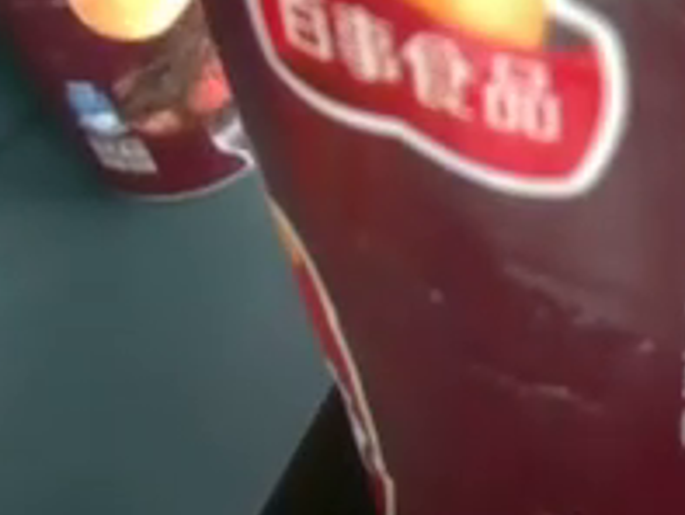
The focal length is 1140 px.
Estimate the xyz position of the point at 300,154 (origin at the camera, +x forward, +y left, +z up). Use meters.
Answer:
(0.052, 0.002, 0.004)

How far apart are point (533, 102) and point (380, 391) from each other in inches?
0.89

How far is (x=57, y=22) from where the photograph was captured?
0.316m

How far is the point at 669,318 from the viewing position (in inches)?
1.70

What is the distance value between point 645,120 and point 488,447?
21mm

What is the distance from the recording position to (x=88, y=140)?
1.166ft

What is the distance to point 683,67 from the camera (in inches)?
1.45

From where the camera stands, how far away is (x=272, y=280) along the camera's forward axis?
1.156ft

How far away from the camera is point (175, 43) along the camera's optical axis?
32.9 centimetres

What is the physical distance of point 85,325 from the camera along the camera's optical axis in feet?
1.157

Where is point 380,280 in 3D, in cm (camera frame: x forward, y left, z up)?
(5.2, -0.2, -0.1)

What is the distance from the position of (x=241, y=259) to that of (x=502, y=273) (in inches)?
12.36

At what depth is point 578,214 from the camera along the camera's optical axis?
1.66 inches

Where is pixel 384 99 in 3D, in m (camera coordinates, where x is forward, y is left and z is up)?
(0.045, -0.002, 0.006)

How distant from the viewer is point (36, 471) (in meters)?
0.327
